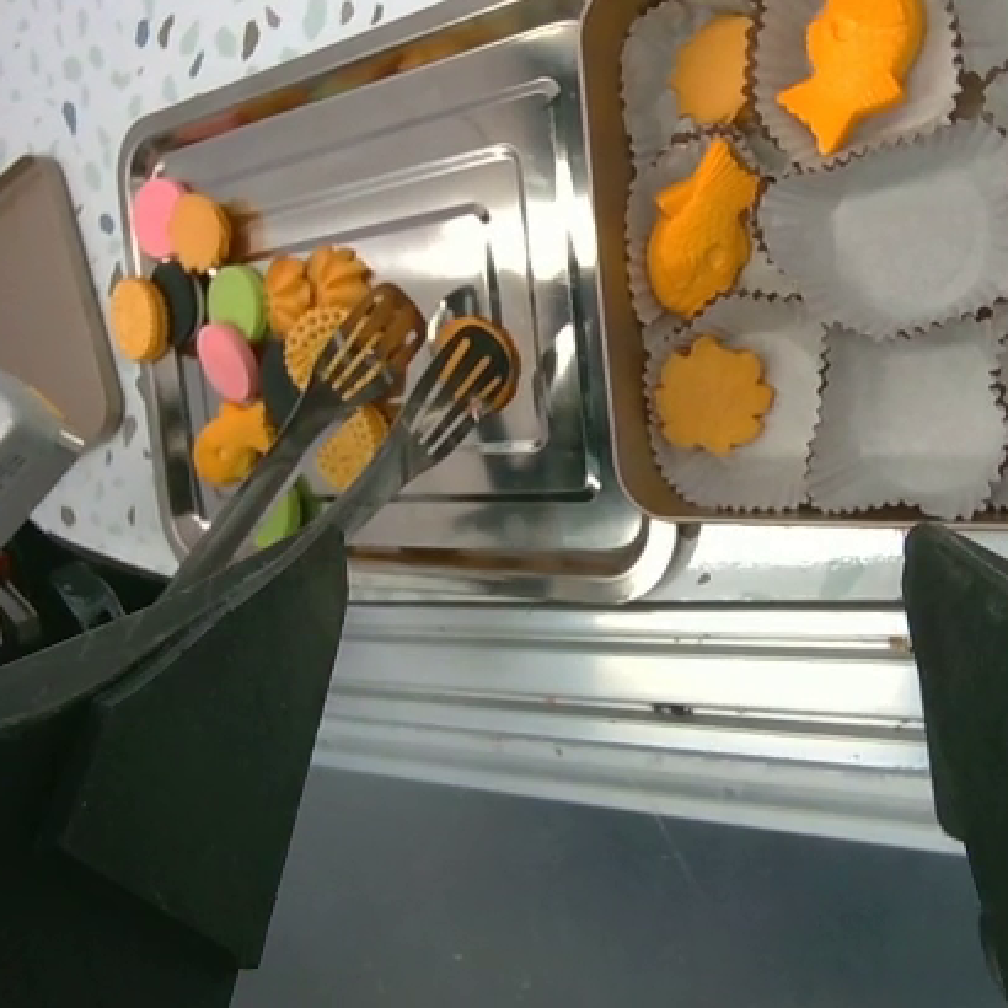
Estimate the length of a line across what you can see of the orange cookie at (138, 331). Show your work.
Physical span ≈ 4.5 cm
Endpoints: (138, 279), (138, 360)
Apparent span = 360 - 279 = 81 px
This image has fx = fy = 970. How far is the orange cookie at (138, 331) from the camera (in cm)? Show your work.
Depth = focal length · physical span / apparent span = 970 · 4.5 / 81 = 53.9 cm
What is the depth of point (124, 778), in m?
0.085
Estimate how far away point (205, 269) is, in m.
0.512
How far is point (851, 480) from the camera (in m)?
0.333
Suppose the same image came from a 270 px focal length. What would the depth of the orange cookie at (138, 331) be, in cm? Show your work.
Depth = focal length · physical span / apparent span = 270 · 4.5 / 81 = 15.0 cm
